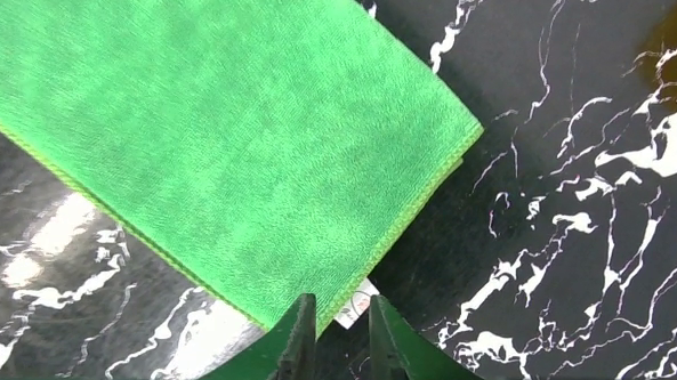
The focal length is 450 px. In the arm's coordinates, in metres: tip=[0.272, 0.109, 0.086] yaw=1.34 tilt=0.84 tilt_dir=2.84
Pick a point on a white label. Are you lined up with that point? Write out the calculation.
White label: pixel (359, 301)
Where the gripper would land if it went straight down: (333, 285)
Error right in the image ≈ 0.014 m
Error up in the image ≈ -0.011 m
Image right, in the arm's axes = (cos(yaw), sin(yaw)) = (cos(1.34), sin(1.34)) = (0.229, 0.973)
Image up, in the arm's axes = (-sin(yaw), cos(yaw)) = (-0.973, 0.229)
Move = error right · image right + error up · image up = 0.014 · (0.229, 0.973) + (-0.011) · (-0.973, 0.229) = (0.014, 0.011) m
Goal = tip + move = (0.272, 0.109) + (0.014, 0.011) = (0.286, 0.120) m
Length of the move = √(0.014² + 0.011²) = 0.018 m
Lined up (within 0.02 m)? 0.018 < 0.02, so yes
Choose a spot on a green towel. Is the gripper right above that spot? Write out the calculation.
Green towel: pixel (232, 110)
Where the gripper would land if it went straight down: (333, 285)
Error right in the image ≈ -0.045 m
Error up in the image ≈ 0.078 m
Image right, in the arm's axes = (cos(yaw), sin(yaw)) = (cos(1.34), sin(1.34)) = (0.229, 0.973)
Image up, in the arm's axes = (-sin(yaw), cos(yaw)) = (-0.973, 0.229)
Move = error right · image right + error up · image up = -0.045 · (0.229, 0.973) + 0.078 · (-0.973, 0.229) = (-0.086, -0.026) m
Goal = tip + move = (0.272, 0.109) + (-0.086, -0.026) = (0.186, 0.083) m
Length of the move = √((-0.086)² + (-0.026)²) = 0.090 m
Lined up (within 0.02 m)? 0.090 ≥ 0.02, so no
